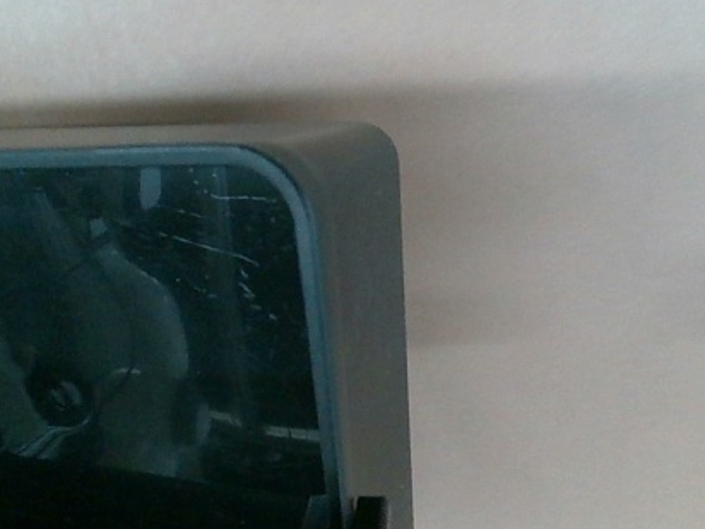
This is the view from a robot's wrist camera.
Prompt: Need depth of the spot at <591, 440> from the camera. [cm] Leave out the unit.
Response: 30.7

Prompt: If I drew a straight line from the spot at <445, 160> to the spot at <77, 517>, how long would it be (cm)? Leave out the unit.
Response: 22.7

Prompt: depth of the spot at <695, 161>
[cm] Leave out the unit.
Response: 25.5

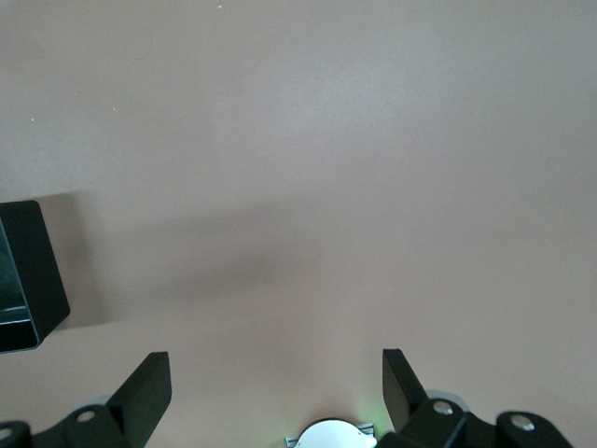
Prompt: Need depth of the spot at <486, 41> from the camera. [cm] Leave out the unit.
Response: 58.5

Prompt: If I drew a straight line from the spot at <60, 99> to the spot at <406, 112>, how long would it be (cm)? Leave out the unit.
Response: 57.6

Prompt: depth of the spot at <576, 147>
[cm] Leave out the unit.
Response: 62.4

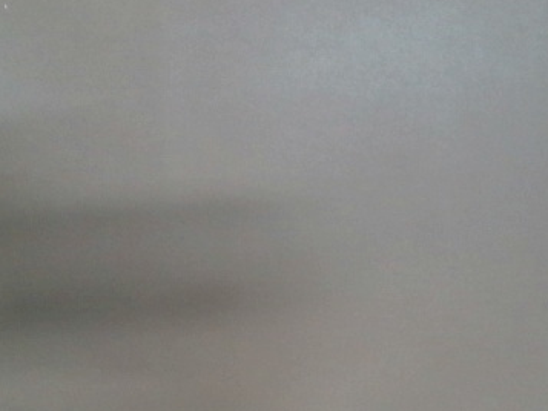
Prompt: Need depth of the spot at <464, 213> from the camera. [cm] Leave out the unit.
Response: 63.4

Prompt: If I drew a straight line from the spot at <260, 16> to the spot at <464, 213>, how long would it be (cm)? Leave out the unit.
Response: 29.6

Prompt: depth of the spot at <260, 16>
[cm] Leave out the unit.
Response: 60.6

